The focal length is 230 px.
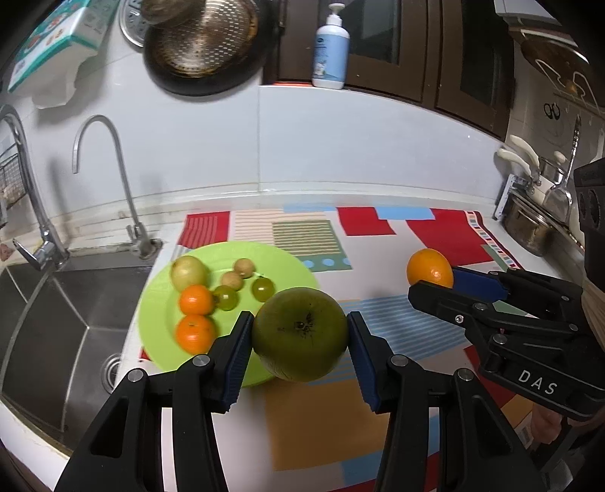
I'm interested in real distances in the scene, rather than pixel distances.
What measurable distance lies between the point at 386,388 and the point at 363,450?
0.15 metres

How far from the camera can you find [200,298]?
0.754 feet

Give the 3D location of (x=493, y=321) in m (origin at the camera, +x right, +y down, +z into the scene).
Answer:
(0.089, 0.030, 0.076)

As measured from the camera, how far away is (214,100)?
0.31m

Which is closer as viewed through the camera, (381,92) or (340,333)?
(340,333)

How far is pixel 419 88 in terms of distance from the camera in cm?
38.6

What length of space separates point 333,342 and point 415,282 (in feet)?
0.24

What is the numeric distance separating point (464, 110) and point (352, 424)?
726 millimetres

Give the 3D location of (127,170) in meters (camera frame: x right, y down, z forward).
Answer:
(-0.344, -0.173, 0.348)

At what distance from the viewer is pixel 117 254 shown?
1.172 ft

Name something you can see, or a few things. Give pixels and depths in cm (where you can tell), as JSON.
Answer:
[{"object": "patchwork mat", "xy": [378, 242], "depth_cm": 39.9}, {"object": "big green apple", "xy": [300, 334], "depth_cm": 9.8}, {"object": "lime-green plate", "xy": [166, 303], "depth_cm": 25.1}, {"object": "steel sink", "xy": [49, 314]}, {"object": "yellow-green fruit", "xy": [189, 271], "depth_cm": 25.1}, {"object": "orange", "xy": [430, 269], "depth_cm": 13.0}]

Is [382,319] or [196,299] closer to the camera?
[196,299]

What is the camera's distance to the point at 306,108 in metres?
0.35

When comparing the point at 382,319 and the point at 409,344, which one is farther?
the point at 382,319

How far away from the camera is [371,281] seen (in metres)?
0.32

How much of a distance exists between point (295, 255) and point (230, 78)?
0.31 metres

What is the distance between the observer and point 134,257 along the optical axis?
1.170 ft

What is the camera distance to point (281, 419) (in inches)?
6.72
